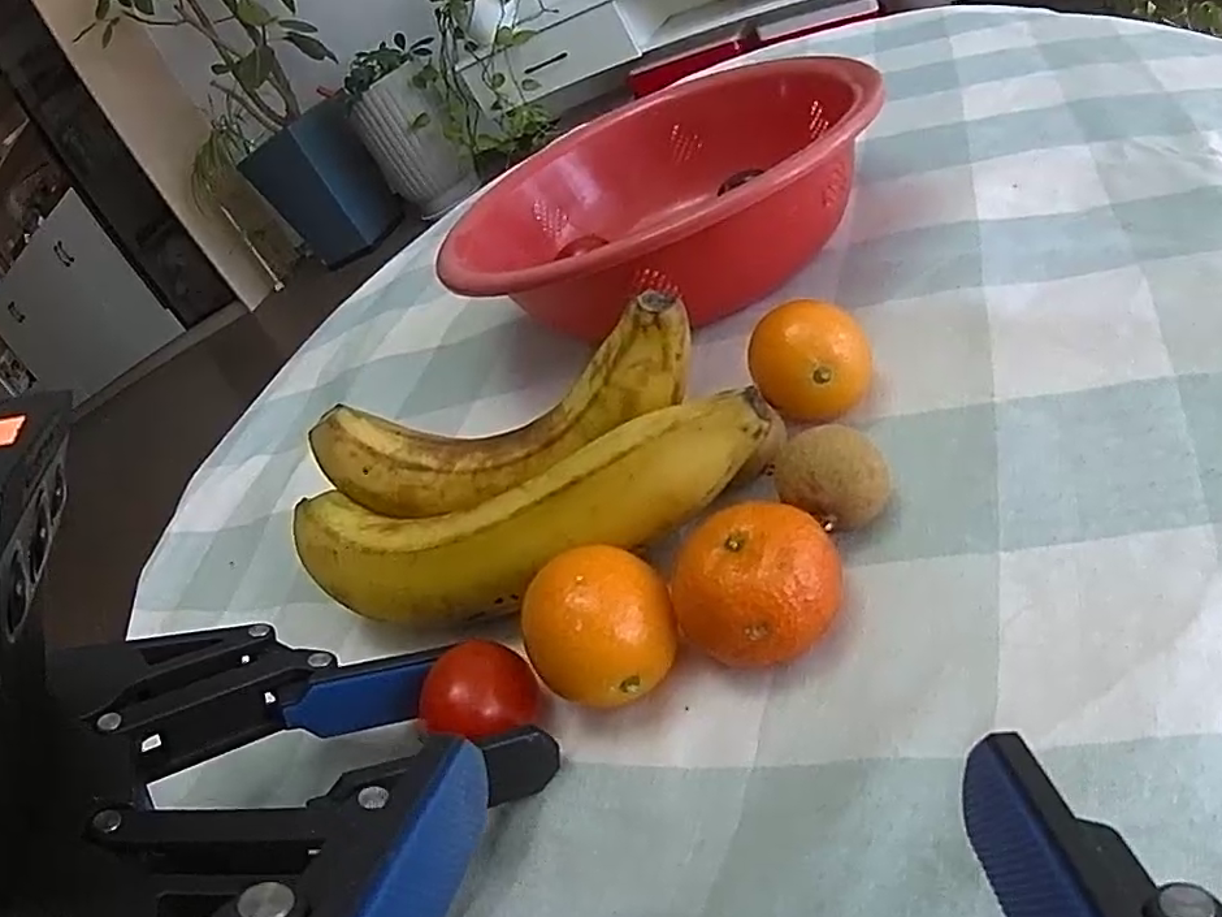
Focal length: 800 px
Operator: If this shot were printed on clear film and looked at from the back, would the tomato at pixel [481, 687] appear on the right or left of the orange at pixel [755, 575]?
Options: right | left
Robot: right
Operator: As a shutter curtain closes across the frame starting from the left, which is hidden last, the tomato at pixel [481, 687] or the orange at pixel [755, 575]?
Options: the tomato | the orange
Robot: the orange
